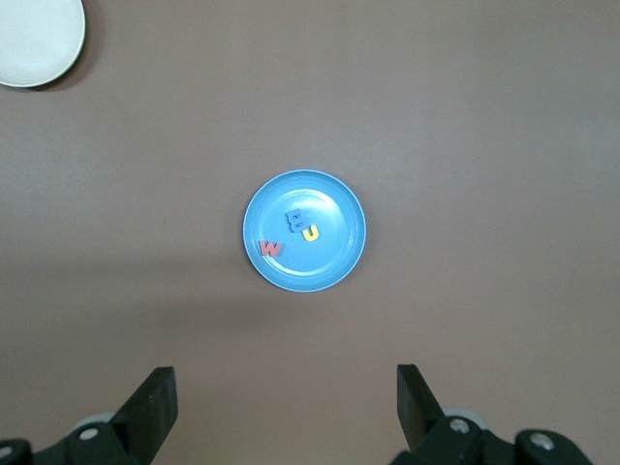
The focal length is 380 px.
The blue plate @ (304, 223) is roughly 19.6cm across.
The z-distance from the camera to the cream-white plate @ (42, 31) is 57.5cm.
From the viewpoint of this photo, the blue plate @ (304, 223) is 61.8cm away.
